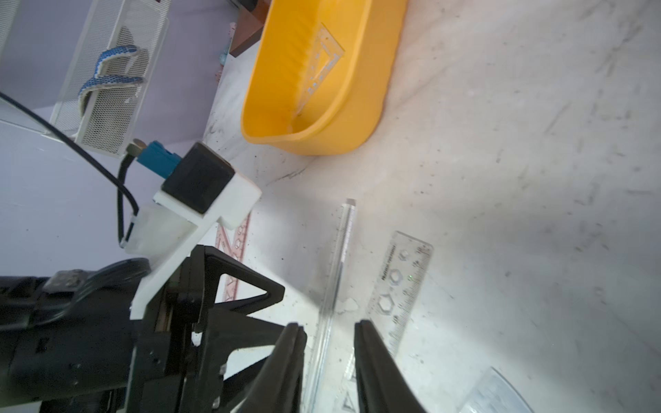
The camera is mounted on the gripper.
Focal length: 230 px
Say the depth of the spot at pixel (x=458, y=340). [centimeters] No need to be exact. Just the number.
14

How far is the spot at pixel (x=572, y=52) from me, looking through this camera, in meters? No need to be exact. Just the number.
0.14

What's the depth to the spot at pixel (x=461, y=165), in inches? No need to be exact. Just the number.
6

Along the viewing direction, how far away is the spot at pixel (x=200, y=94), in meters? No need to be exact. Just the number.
0.62

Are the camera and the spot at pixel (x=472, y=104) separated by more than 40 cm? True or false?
False

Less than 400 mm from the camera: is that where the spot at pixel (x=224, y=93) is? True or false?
False

